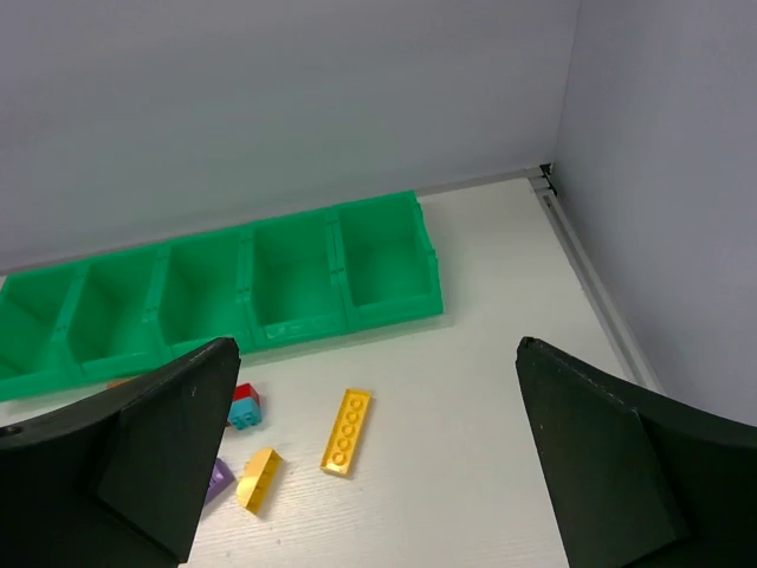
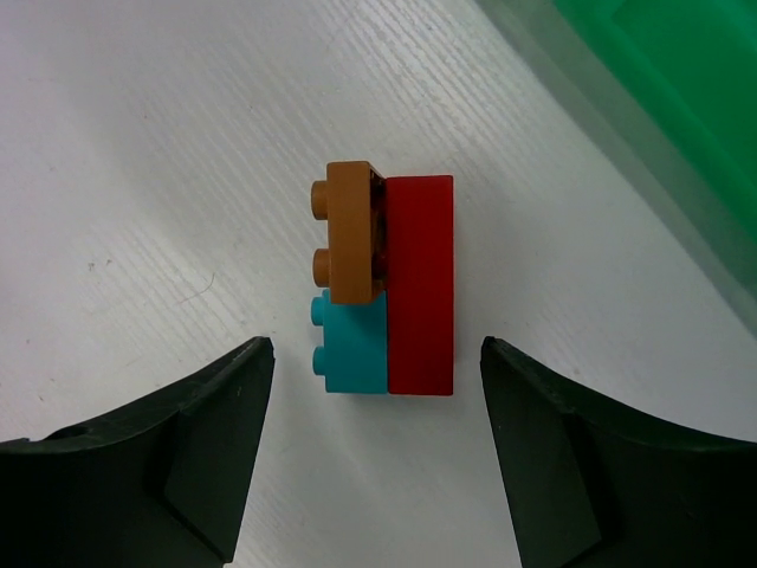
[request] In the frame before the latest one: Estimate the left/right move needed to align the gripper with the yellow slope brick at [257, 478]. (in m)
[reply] 0.122 m to the left, approximately.
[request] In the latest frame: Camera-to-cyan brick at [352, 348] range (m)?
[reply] Depth: 0.138 m.
